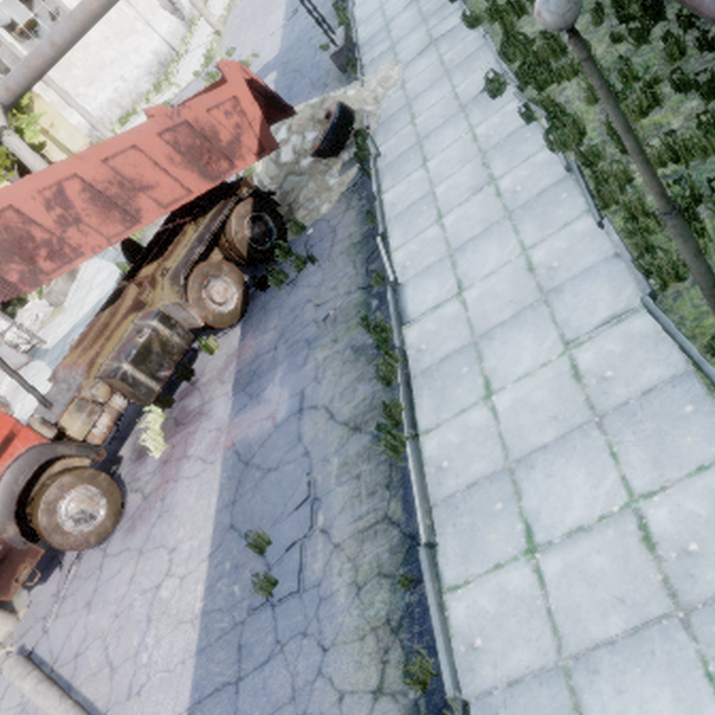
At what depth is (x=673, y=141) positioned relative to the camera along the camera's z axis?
7503mm

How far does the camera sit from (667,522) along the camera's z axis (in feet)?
17.7

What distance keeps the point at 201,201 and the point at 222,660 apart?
9157mm

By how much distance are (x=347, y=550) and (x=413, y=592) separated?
1.17m

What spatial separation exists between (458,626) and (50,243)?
329 inches

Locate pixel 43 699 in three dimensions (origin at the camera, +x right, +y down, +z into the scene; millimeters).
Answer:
(-4009, 4401, 9291)

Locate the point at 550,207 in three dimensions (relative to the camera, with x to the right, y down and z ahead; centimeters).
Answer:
(261, -202, 890)

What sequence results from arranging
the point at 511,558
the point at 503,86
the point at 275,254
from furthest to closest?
the point at 275,254 → the point at 503,86 → the point at 511,558

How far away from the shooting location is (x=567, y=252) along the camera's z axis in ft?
26.7

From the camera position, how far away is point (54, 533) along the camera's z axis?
10.8 metres

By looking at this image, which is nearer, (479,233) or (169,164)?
(479,233)

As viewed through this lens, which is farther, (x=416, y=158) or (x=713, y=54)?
(x=416, y=158)

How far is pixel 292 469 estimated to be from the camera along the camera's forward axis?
9250 mm

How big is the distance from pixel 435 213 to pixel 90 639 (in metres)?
8.05

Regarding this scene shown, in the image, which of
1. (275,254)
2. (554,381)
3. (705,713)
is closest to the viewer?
(705,713)

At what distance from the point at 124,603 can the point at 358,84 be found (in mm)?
12979

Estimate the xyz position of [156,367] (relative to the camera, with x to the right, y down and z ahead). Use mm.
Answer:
(-3315, 140, 11732)

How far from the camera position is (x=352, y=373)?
966cm

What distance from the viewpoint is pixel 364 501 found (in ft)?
26.0

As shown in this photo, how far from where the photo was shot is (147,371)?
11633mm

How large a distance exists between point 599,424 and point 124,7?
42.4m

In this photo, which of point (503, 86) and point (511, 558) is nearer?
point (511, 558)

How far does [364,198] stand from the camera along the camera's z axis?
1287 cm
